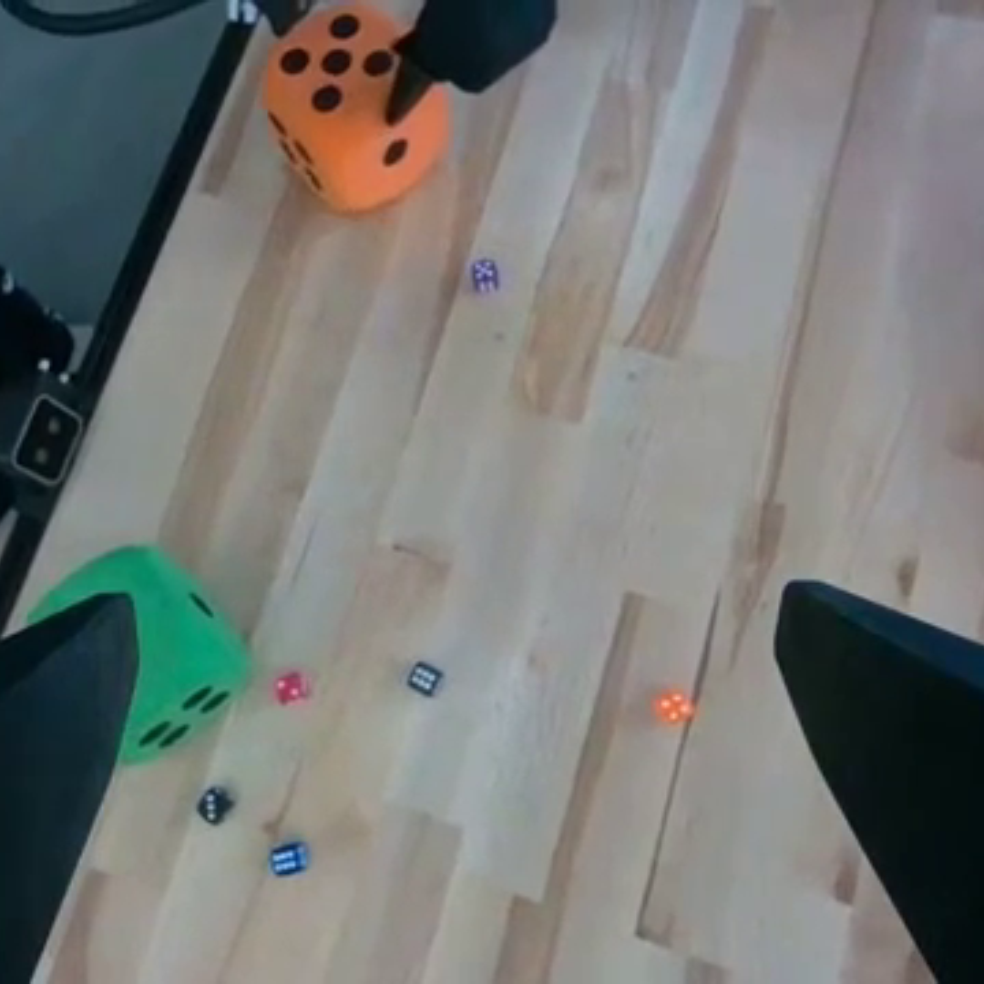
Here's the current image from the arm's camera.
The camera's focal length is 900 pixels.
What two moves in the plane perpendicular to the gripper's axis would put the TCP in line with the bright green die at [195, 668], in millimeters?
left: 104 / down: 172
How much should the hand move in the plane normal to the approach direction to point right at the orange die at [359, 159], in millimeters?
left: 29 / up: 51
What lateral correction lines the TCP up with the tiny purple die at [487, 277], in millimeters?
right: 42
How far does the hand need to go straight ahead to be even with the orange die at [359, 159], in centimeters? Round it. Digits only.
41
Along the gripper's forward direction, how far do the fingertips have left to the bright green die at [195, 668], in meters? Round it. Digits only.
0.27
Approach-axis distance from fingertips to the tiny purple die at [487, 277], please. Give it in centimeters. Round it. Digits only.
42
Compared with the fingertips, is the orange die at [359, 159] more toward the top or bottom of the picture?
top
